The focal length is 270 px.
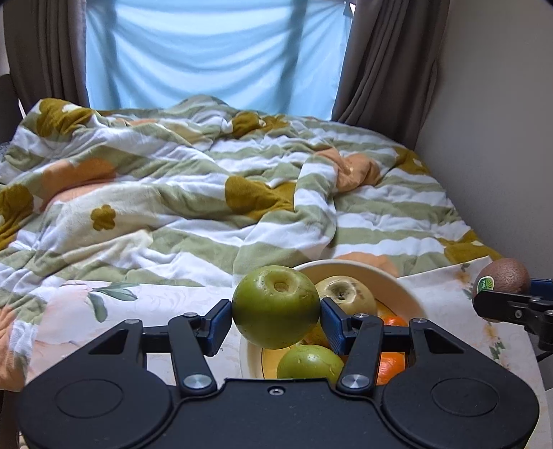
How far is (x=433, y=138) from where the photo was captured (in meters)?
1.02

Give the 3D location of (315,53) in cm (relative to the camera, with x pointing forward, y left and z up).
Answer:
(109.1, -18.4, 82.6)

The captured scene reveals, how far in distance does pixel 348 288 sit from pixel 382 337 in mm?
120

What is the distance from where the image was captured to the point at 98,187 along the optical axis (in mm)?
554

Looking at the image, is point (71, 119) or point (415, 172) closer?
point (71, 119)

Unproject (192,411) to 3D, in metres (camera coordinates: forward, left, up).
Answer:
(0.047, 0.019, -0.042)

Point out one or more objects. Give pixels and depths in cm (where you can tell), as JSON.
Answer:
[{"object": "yellowish apple", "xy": [346, 289], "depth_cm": 20.7}, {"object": "orange", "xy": [391, 364], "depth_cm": 17.1}, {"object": "wall", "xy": [509, 137]}, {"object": "cream bowl", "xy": [402, 284], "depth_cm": 24.9}, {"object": "floral cloth", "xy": [133, 313], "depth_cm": 22.3}, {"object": "kiwi", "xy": [502, 277]}]

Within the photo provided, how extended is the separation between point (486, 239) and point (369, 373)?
3.254ft

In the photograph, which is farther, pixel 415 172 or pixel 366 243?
pixel 415 172

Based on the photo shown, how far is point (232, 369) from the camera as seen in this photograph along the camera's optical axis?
20.1 centimetres

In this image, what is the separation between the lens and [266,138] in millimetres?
871

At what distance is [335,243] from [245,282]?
472mm

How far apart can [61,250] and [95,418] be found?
1.905 ft

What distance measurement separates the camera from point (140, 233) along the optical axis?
51.6 centimetres

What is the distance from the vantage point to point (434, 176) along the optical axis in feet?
3.40

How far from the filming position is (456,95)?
0.83m

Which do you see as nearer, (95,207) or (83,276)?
(83,276)

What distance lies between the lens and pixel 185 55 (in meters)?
1.01
